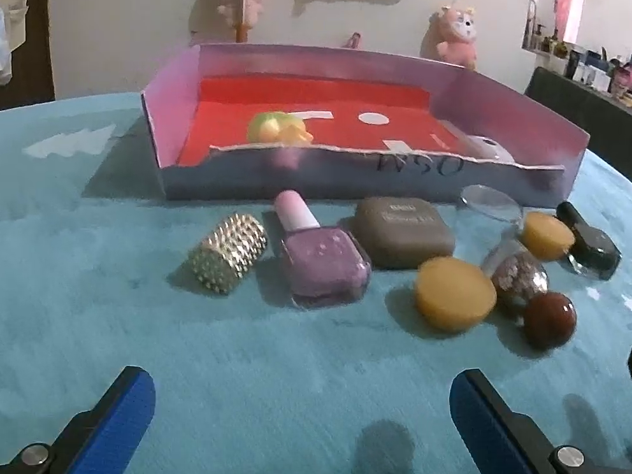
The length of the small silver spiky block is about 3.8 centimeters.
To grasp the small silver spiky block, the gripper must open about 2.3 centimeters.
As for the red-floored box and the mauve nail-polish bottle, the farther away is the red-floored box.
Relative to the camera, the small silver spiky block sits at a depth of 16.0 centimeters.
